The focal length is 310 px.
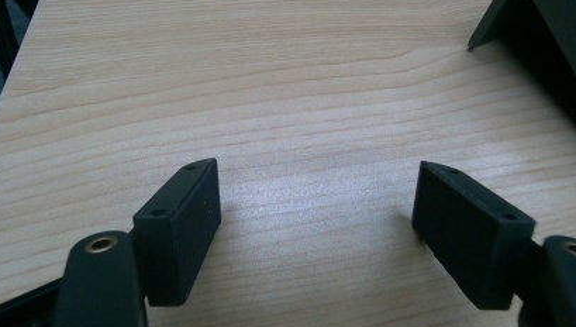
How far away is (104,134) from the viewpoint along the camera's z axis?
0.416 ft

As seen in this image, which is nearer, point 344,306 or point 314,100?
point 344,306

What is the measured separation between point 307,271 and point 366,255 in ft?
0.069

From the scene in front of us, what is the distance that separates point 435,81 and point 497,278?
10.3 cm

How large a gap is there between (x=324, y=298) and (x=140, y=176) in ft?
0.265

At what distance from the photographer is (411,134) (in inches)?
5.01

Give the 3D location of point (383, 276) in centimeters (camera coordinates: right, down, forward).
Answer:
(3.2, 3.7, 10.0)

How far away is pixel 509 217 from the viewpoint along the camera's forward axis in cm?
6.3

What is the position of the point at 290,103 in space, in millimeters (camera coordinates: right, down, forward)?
(1, -26, 135)

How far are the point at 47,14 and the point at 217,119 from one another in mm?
121

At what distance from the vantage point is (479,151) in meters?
0.123

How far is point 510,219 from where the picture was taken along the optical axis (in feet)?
0.204

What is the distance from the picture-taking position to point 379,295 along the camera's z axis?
9.8 cm

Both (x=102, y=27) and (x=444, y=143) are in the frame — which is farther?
(x=102, y=27)

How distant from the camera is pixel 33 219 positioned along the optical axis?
4.29 inches

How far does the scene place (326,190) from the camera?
0.378ft

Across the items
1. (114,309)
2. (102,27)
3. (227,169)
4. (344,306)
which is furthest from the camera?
(102,27)

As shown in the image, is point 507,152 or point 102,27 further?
point 102,27

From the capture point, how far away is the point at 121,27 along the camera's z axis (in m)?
0.158

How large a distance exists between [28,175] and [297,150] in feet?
0.344

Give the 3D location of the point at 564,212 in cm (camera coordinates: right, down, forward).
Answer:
(10.1, 1.8, 11.0)

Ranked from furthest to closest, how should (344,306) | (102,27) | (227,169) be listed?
(102,27), (227,169), (344,306)

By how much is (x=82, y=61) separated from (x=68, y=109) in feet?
0.095
